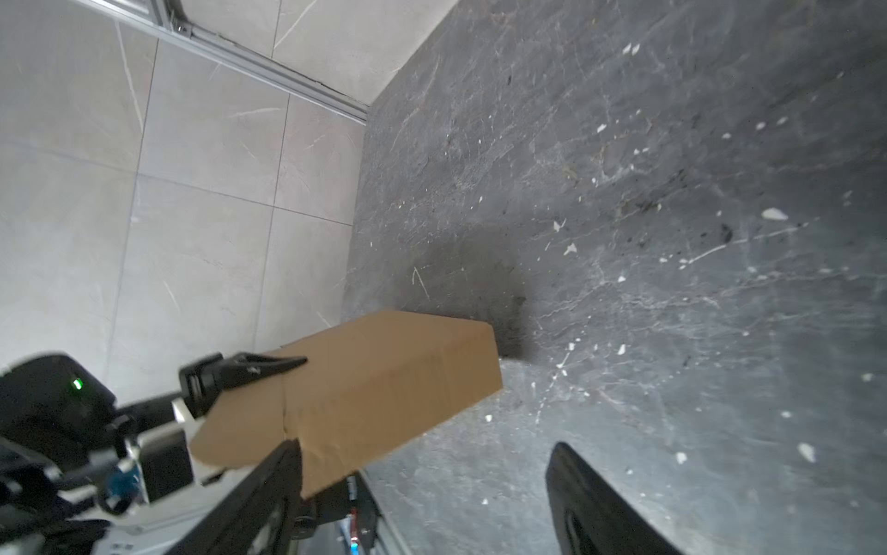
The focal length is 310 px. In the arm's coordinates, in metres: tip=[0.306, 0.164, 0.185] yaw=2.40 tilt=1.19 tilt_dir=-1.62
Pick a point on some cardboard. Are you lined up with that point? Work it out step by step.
Cardboard: pixel (395, 368)
Where the gripper would land if lowered straight down: (669, 423)
Offset right in the picture ~ -0.106 m
Offset up in the picture ~ 0.032 m
Picture right, in the arm's axes = (cos(yaw), sin(yaw)) = (cos(2.40), sin(2.40)) = (-0.737, 0.675)
Picture up, in the arm's axes = (-sin(yaw), cos(yaw)) = (-0.675, -0.737)
Move = offset right * picture right + offset up * picture up = -0.106 * (-0.737, 0.675) + 0.032 * (-0.675, -0.737) = (0.057, -0.095) m
Goal = tip + move = (0.306, 0.164) + (0.057, -0.095) = (0.363, 0.069) m
Length of the move = sqrt(0.057**2 + (-0.095)**2) = 0.111 m
Lined up (within 0.02 m)? 0.111 >= 0.02, so no
